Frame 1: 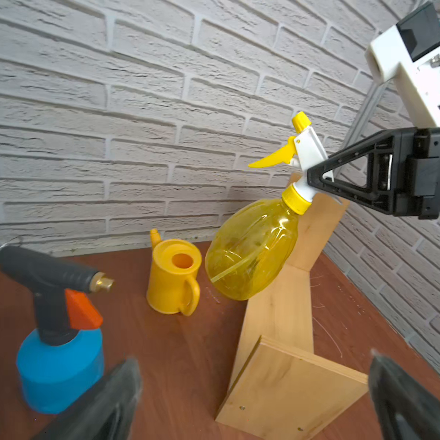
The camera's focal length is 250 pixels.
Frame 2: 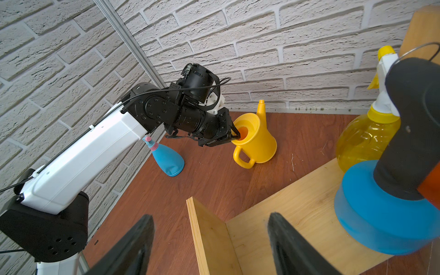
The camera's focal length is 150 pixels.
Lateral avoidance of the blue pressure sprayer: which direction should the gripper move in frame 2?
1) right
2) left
2)
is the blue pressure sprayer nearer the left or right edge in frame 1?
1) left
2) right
1)
